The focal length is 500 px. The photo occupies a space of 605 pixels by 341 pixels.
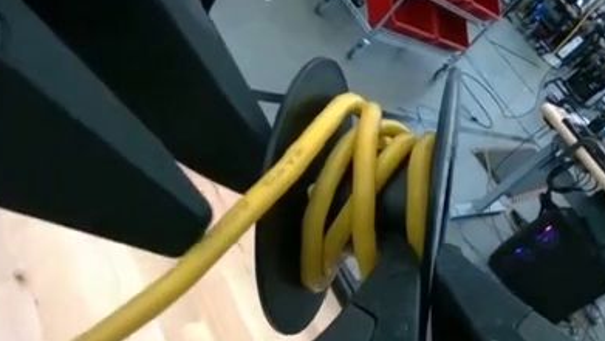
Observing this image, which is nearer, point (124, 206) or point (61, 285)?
point (124, 206)

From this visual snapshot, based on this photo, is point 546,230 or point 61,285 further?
point 546,230

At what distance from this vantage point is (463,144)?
3.35 metres

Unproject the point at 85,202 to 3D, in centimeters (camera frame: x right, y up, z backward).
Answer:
(-3.5, -0.5, -8.8)

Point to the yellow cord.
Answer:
(342, 191)

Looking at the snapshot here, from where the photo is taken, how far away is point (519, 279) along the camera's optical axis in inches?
95.59

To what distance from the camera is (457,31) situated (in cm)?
360.3

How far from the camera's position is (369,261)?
0.10m

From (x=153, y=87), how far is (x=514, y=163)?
12.847 ft

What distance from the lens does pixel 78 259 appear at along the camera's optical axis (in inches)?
18.62

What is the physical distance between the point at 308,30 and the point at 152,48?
10.053 ft

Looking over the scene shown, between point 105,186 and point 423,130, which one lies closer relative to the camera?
point 105,186

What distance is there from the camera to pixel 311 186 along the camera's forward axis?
4.46 inches

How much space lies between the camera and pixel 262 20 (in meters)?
2.79

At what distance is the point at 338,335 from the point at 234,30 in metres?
2.60

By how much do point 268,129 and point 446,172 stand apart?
4.0 cm

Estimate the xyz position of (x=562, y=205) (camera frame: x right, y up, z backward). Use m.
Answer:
(1.349, -0.181, -2.439)

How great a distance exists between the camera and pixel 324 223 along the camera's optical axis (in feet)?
0.36
